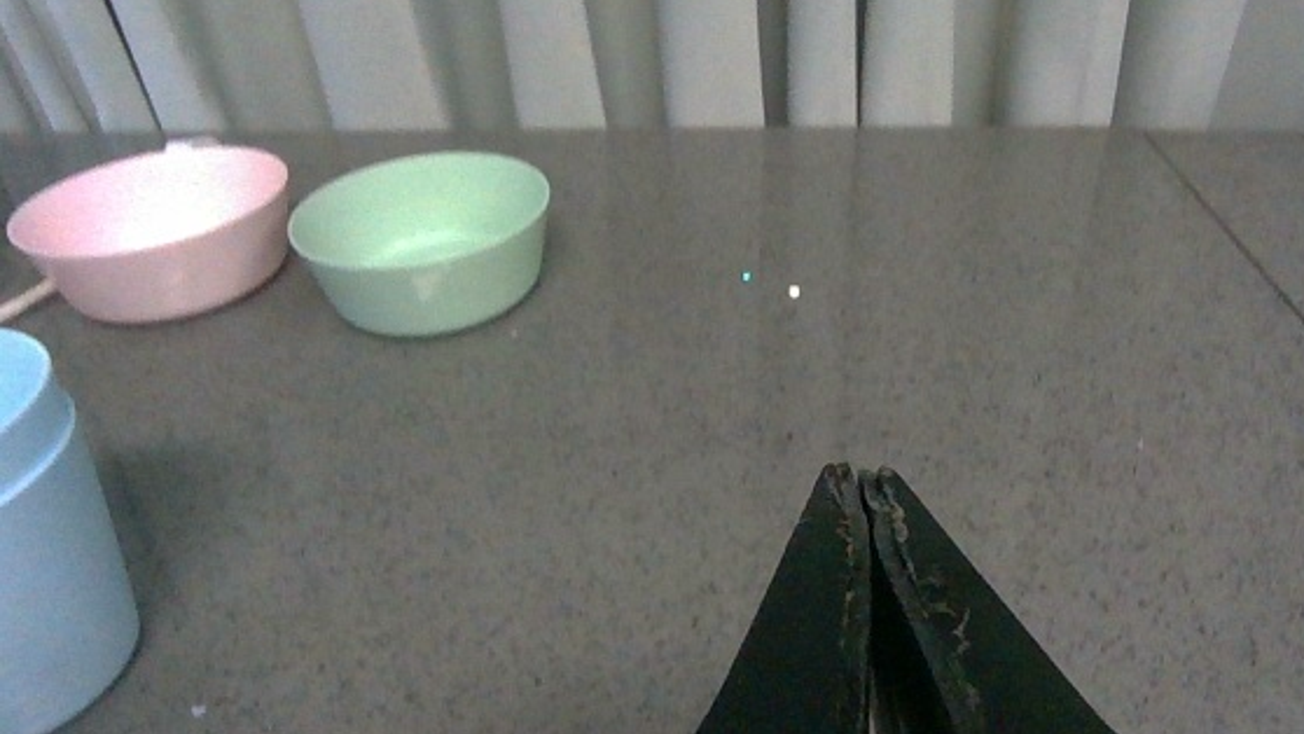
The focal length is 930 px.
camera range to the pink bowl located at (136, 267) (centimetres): 40.9
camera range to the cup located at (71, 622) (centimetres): 25.1
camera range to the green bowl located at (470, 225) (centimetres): 49.7
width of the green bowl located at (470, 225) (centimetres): 11.1
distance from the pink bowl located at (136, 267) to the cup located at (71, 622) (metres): 0.205
